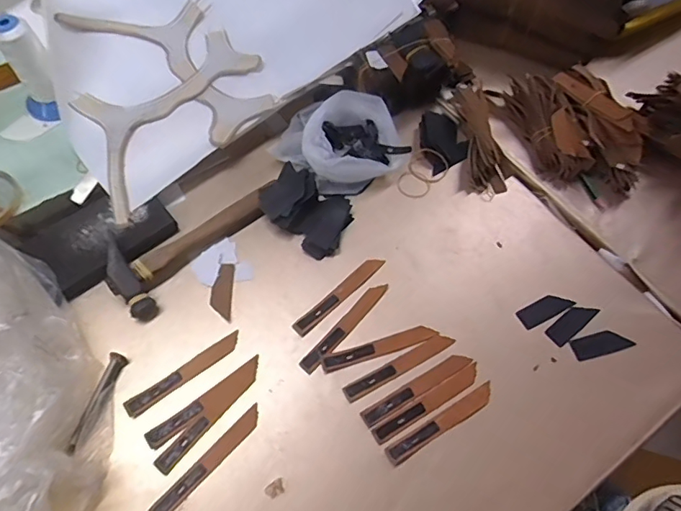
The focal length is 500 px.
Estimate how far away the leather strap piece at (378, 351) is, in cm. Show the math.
Edge pixels: (321, 366), (435, 330)
Physical span ≈ 12.2 cm
Span in pixels = sqrt((435 - 321)^2 + (366 - 330)^2) = 120 px
Depth = focal length * physical span / span in pixels = 500 * 12.2 / 120 = 50.8 cm
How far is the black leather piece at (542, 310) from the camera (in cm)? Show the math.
Edge pixels: (522, 325), (569, 299)
Physical span ≈ 5.8 cm
Span in pixels = sqrt((569 - 522)^2 + (325 - 299)^2) = 54 px
Depth = focal length * physical span / span in pixels = 500 * 5.8 / 54 = 53.7 cm
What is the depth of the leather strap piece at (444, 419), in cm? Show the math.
Edge pixels: (388, 459), (490, 391)
Physical span ≈ 11.8 cm
Span in pixels = sqrt((490 - 388)^2 + (459 - 391)^2) = 123 px
Depth = focal length * physical span / span in pixels = 500 * 11.8 / 123 = 48.0 cm
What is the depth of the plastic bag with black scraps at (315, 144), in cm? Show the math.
Edge pixels: (282, 161), (380, 97)
Physical span ≈ 14.3 cm
Span in pixels = sqrt((380 - 282)^2 + (161 - 97)^2) = 117 px
Depth = focal length * physical span / span in pixels = 500 * 14.3 / 117 = 61.1 cm
